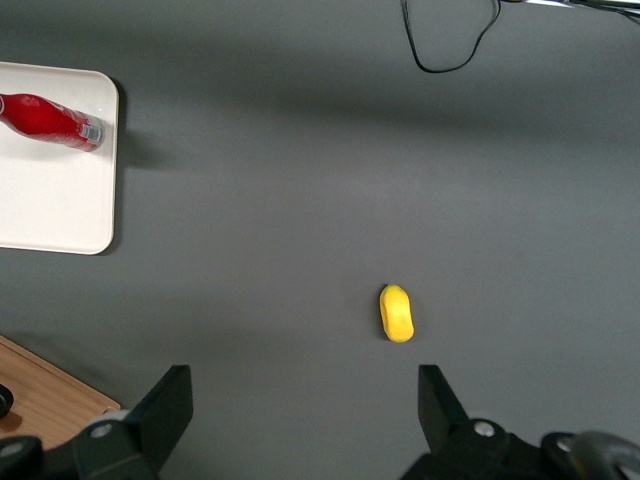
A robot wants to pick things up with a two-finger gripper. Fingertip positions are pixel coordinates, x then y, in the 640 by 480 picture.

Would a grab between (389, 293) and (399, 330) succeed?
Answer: No

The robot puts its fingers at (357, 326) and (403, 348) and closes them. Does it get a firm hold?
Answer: No

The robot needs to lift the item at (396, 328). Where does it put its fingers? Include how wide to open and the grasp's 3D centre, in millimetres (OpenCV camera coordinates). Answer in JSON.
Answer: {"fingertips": [[374, 314], [413, 308]], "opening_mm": 60, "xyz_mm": [105, 108, 585]}

